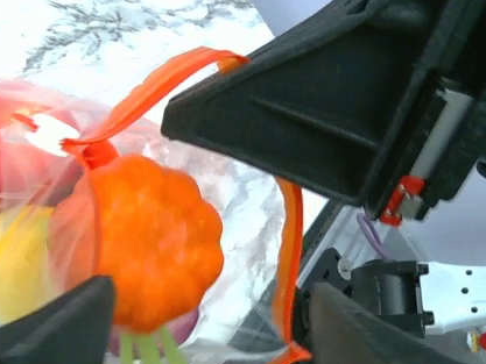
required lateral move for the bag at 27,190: left
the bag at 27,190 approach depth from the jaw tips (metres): 0.089
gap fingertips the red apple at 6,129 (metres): 0.164
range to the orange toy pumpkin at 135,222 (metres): 0.177
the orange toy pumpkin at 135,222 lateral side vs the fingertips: left
